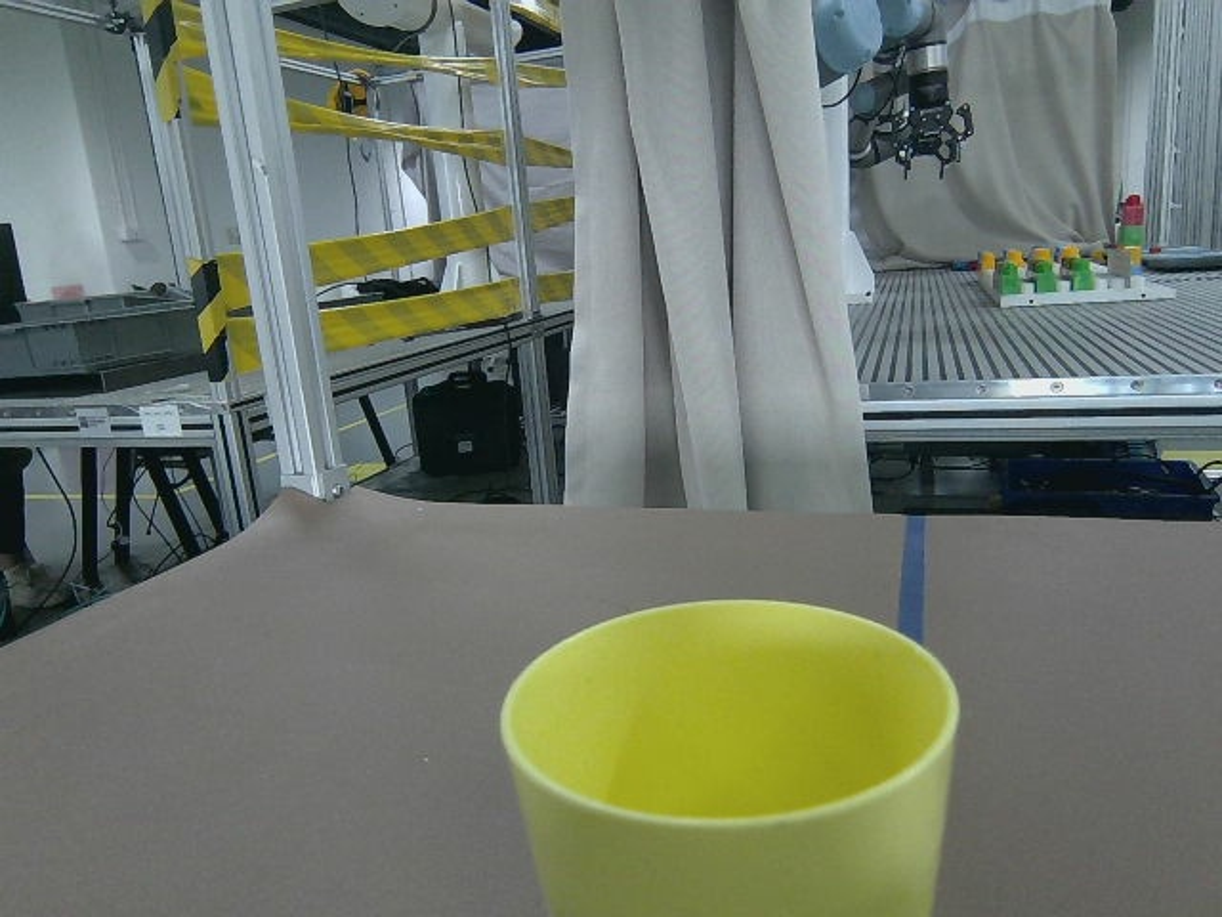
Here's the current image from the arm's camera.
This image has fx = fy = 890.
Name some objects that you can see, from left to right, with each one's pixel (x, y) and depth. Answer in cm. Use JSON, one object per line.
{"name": "grey plastic crate", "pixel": [92, 342], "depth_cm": 158.1}
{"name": "beige curtain", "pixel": [713, 354], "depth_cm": 99.5}
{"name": "yellow cup", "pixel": [722, 757], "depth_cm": 19.4}

